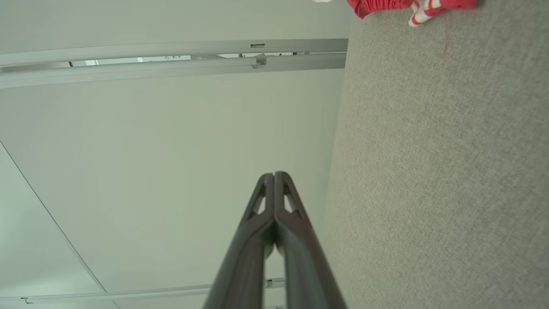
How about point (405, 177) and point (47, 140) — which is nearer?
point (405, 177)

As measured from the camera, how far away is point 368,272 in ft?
1.025

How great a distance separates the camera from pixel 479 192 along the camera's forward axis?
15.7 centimetres

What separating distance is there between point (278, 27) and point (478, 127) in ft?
1.888

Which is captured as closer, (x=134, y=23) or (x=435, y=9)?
(x=435, y=9)

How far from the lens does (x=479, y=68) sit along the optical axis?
153mm

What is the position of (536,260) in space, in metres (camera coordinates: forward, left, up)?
(0.126, -0.132, -0.053)

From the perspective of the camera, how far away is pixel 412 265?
0.735 ft

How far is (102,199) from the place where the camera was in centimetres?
88.3

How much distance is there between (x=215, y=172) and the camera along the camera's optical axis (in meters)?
0.859

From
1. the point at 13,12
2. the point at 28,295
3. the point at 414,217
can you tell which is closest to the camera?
the point at 414,217

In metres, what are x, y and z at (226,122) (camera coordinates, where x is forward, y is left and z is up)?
(0.764, 0.140, 0.093)

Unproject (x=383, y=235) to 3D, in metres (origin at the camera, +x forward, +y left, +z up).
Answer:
(0.272, -0.114, -0.085)

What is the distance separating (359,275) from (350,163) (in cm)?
14.9

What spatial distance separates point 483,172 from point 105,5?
2.490 feet

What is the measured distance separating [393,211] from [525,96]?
0.488 ft

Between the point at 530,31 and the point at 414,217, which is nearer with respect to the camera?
the point at 530,31

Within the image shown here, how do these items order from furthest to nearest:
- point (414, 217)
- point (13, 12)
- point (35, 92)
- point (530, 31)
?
1. point (35, 92)
2. point (13, 12)
3. point (414, 217)
4. point (530, 31)

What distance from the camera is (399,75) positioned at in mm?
230

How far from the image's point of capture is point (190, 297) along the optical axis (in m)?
1.246

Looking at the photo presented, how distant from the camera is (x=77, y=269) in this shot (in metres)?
1.084

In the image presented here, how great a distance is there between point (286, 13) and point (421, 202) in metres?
0.566

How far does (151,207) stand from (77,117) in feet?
1.255
